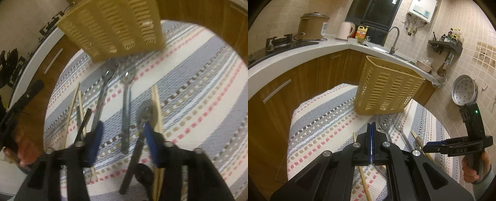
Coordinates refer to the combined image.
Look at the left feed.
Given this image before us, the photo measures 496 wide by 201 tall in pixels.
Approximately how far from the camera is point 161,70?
0.537 feet

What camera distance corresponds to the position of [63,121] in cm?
21.6

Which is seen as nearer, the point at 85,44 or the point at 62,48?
the point at 85,44

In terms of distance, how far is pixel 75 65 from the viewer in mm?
277

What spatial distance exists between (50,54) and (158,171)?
0.523m

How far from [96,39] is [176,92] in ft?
0.541

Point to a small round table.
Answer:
[210, 90]

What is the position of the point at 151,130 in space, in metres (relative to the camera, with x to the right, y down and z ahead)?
(0.029, 0.032, 0.108)

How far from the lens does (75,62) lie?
282 millimetres

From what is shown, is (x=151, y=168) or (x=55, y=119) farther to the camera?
(x=55, y=119)

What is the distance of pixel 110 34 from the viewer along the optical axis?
0.508 ft

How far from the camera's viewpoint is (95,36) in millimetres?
159

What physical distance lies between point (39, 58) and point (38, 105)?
221 millimetres

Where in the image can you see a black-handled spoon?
[139, 141]

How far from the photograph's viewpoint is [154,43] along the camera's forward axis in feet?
0.542

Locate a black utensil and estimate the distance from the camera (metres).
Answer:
[83, 124], 0.185 metres

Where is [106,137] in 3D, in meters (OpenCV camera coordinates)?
(-0.030, 0.060, 0.163)

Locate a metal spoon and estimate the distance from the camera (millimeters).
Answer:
[126, 111], 161 millimeters

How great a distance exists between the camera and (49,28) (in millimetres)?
428

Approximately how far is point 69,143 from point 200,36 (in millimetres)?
367

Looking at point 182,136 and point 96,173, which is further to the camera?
point 96,173
